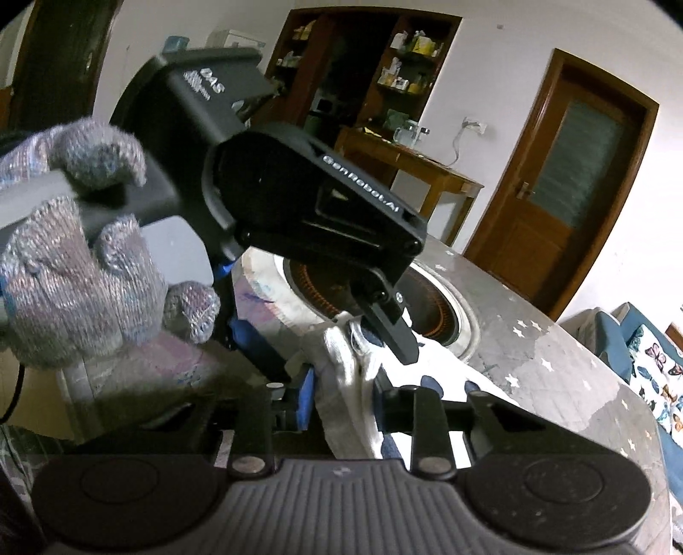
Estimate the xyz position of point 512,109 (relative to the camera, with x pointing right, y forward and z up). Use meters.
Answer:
(1.247, 1.749, 1.356)

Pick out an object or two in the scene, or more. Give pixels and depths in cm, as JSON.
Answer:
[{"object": "brown door", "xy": [568, 184], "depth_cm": 181.5}]

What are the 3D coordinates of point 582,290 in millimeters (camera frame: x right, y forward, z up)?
(1670, 1718, 44)

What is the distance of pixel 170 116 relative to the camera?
0.099 meters

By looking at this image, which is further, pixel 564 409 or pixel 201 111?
pixel 564 409

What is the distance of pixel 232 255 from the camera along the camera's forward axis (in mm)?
136

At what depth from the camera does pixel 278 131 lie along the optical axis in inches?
4.12

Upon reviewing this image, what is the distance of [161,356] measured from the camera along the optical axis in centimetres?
20.3

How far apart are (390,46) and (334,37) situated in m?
1.008

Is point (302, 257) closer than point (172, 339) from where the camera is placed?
Yes

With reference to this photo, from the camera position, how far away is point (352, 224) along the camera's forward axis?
12.2 centimetres

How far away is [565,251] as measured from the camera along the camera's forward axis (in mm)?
1918

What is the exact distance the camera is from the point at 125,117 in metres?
0.094

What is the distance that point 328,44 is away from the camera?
278.2 centimetres

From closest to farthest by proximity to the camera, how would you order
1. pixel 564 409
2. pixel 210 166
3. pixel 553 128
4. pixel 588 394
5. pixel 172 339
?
pixel 210 166 < pixel 172 339 < pixel 564 409 < pixel 588 394 < pixel 553 128

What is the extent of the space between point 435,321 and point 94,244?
0.374 meters

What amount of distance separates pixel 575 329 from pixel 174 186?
7.944 ft

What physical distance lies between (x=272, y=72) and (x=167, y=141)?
4226 mm
